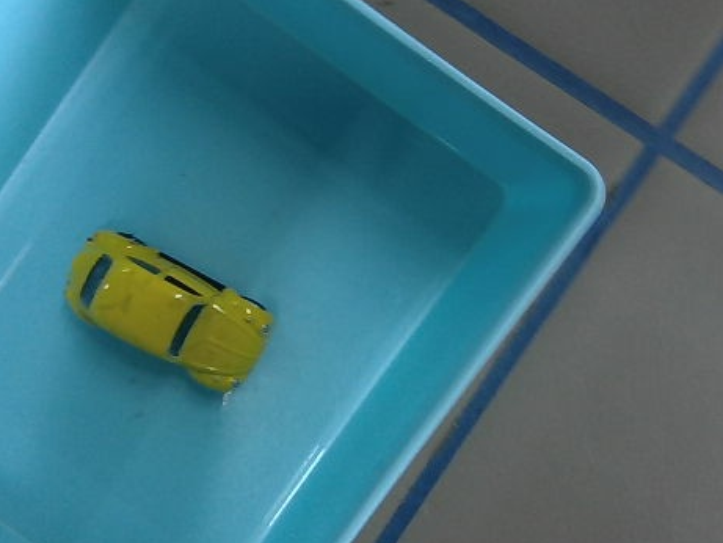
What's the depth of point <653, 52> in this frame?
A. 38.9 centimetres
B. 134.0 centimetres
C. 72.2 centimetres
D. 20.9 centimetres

A.

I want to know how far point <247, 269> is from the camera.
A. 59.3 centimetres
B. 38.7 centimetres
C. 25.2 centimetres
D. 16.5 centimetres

B.

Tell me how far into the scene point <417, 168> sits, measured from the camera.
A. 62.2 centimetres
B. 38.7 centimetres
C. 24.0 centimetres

B.

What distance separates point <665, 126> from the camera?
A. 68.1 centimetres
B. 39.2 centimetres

B.

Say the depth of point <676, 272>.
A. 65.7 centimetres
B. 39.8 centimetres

B.

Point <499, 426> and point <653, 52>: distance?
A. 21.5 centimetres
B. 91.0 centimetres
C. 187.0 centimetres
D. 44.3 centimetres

A.

